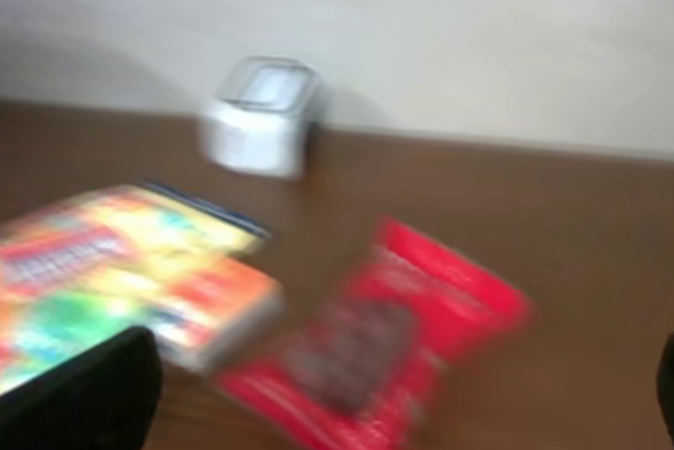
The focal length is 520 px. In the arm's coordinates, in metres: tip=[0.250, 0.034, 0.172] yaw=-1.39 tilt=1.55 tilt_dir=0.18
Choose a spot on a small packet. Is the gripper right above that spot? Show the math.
Small packet: at (339, 385)
Going straight down, the gripper lands: below the picture
Gap right in the picture ≈ -0.036 m
Gap up in the picture ≈ 0.140 m
Picture right, in the arm's axes = (cos(yaw), sin(yaw)) = (cos(-1.39), sin(-1.39)) = (0.180, -0.984)
Picture up, in the arm's axes = (-sin(yaw), cos(yaw)) = (0.984, 0.180)
Move = gap right × picture right + gap up × picture up = -0.036 × (0.180, -0.984) + 0.140 × (0.984, 0.180) = (0.131, 0.061) m
Target = tip + move = (0.250, 0.034) + (0.131, 0.061) = (0.381, 0.095) m
Length of the move = √(0.131² + 0.061²) = 0.145 m
Lined up (within 0.02 m)? 0.145 ≥ 0.02, so no
